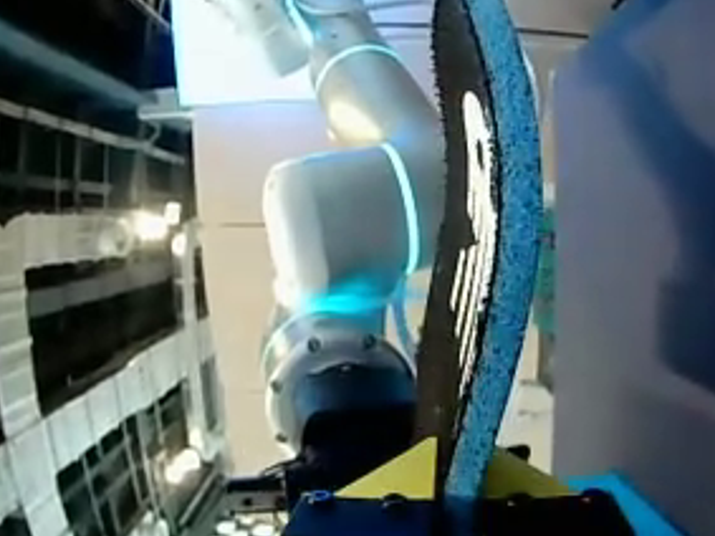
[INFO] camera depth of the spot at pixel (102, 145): 5.93 m
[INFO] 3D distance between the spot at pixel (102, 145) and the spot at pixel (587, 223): 6.40 m
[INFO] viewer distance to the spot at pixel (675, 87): 0.47 m
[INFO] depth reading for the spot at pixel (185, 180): 7.26 m
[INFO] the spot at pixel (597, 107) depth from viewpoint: 0.71 m
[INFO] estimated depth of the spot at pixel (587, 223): 0.77 m
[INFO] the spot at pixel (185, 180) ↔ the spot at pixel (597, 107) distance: 7.19 m
